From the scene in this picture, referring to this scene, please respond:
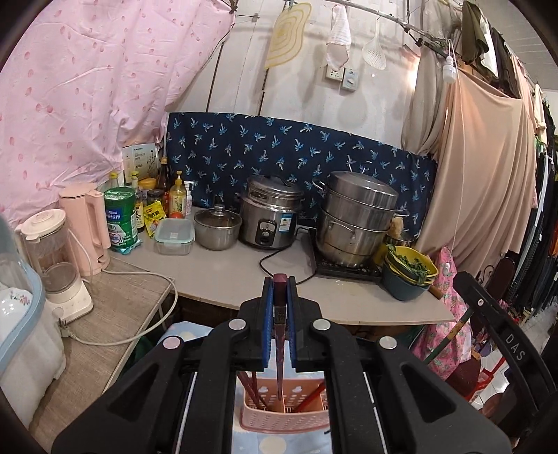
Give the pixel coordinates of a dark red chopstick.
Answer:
[279,349]

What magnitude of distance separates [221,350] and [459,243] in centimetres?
140.0

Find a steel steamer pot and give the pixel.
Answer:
[355, 220]

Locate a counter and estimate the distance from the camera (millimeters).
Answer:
[223, 272], 683 millimeters

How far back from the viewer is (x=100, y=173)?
0.575 m

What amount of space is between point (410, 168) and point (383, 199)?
48.0 centimetres

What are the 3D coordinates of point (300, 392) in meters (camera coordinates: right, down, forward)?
(0.036, 0.298, 0.300)

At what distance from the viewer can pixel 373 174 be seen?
99.7 centimetres

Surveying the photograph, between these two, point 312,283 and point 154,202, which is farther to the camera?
point 154,202

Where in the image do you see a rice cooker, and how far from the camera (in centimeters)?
[270, 218], 79.6 centimeters

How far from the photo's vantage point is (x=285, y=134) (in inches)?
36.97

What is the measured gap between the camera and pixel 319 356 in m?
0.066

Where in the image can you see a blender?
(58, 262)

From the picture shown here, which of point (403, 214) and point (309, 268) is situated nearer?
point (309, 268)

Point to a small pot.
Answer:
[218,227]

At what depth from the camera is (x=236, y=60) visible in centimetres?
88.1

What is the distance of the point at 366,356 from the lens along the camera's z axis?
0.215 feet

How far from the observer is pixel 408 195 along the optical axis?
0.965m

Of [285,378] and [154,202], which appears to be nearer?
[285,378]

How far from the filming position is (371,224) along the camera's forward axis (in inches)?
27.44

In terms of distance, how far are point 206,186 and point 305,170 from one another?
528 mm

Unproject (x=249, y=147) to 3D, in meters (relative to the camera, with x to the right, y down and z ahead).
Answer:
(-0.145, -0.376, 0.973)

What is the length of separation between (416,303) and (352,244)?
0.383 meters
